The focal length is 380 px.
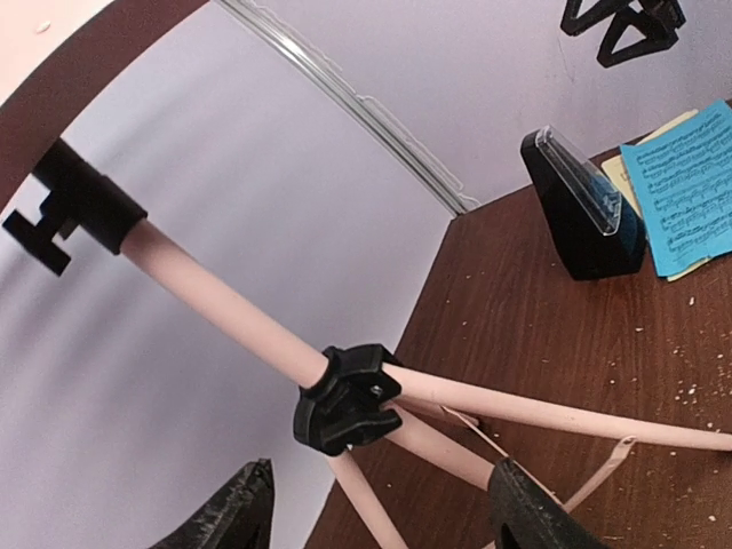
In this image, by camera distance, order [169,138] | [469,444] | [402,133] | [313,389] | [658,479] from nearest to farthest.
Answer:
[313,389], [658,479], [469,444], [169,138], [402,133]

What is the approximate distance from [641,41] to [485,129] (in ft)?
1.60

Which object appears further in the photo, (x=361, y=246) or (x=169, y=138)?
(x=361, y=246)

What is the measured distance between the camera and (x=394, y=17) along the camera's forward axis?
1.992 feet

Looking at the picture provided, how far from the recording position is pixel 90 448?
40.6cm

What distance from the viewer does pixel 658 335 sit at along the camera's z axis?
32.9cm

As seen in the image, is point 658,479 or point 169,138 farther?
point 169,138

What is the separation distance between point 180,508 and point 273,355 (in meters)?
0.48

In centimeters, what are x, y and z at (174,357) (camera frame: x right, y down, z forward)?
(-30.1, 10.6, 51.1)

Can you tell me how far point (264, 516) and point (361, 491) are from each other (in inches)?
4.26

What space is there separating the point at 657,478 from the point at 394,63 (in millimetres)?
793

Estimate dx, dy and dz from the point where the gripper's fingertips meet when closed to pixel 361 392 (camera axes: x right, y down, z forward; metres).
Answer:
(-0.008, -0.004, 0.077)

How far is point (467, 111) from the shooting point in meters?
0.72

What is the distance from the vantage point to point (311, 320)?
25.66 inches

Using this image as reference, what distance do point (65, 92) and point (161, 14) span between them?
0.04 meters

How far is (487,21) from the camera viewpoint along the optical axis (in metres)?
0.55

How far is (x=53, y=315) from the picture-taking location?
1.364ft

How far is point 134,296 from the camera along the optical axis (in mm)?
494

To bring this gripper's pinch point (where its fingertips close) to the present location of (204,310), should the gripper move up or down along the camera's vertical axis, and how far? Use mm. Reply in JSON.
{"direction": "up", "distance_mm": 42}

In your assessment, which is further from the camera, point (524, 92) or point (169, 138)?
point (524, 92)

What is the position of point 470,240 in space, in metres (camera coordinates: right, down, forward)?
(0.192, -0.093, 0.770)

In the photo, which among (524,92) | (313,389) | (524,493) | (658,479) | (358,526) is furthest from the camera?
(524,92)

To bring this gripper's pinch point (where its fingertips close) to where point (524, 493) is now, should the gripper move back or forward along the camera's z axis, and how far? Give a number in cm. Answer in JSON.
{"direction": "back", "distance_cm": 2.2}

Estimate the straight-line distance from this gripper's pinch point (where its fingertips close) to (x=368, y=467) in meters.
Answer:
0.52

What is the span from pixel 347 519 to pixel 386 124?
2.577 feet

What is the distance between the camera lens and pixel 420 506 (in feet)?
1.41

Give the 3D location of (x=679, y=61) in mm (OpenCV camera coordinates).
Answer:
(500, -371, 422)
